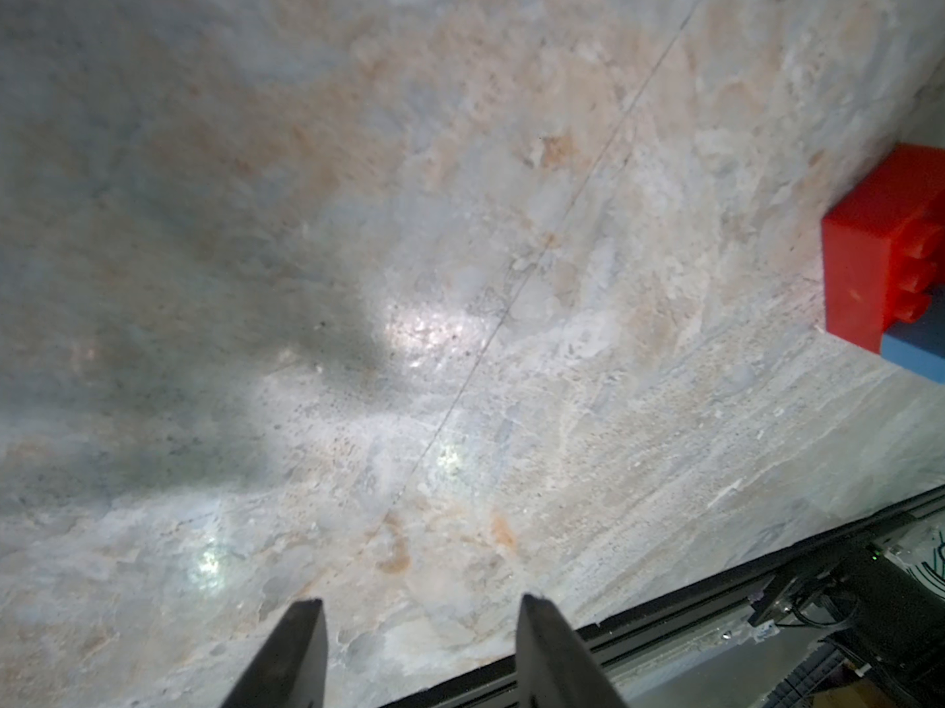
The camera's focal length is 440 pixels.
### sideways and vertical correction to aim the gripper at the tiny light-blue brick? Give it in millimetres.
Right: 161 mm, up: 30 mm

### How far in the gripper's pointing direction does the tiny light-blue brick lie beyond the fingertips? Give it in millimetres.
About 68 mm

